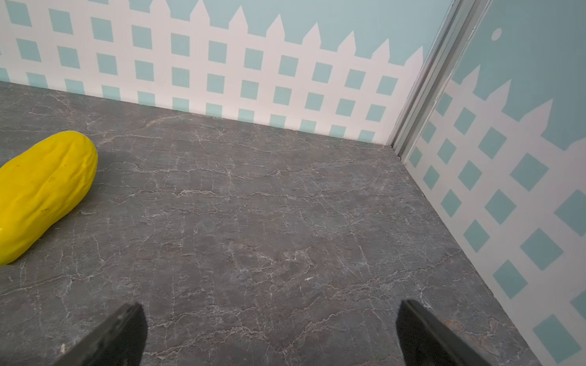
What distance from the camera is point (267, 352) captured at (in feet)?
0.65

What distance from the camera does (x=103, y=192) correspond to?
267 millimetres

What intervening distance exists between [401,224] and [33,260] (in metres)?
0.37

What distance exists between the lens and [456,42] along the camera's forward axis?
0.43 m

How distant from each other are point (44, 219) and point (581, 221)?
0.48 metres

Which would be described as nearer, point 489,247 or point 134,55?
point 489,247

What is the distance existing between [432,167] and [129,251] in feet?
1.52

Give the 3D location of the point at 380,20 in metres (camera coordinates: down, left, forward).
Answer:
(-0.244, -0.138, 0.425)

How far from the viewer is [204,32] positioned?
0.41 m

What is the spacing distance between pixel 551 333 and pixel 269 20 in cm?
49.2

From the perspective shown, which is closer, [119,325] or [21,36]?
[119,325]

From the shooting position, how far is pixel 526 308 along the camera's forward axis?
1.043 feet

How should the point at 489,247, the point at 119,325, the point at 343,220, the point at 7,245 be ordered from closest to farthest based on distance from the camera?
the point at 119,325 < the point at 7,245 < the point at 343,220 < the point at 489,247

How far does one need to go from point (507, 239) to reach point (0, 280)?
49.8 centimetres

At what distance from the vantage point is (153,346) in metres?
0.18

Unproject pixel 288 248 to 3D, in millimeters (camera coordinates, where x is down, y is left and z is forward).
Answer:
(61, 7, 274)

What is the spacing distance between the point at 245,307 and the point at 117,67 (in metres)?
0.43

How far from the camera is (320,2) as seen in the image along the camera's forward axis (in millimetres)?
401

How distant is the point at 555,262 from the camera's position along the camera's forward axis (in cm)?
29.5

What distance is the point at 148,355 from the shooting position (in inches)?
6.96

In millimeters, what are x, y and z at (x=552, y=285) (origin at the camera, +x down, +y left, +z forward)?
(95, -258, 295)

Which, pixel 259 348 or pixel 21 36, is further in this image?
pixel 21 36

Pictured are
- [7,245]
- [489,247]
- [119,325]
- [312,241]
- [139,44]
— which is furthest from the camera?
[139,44]
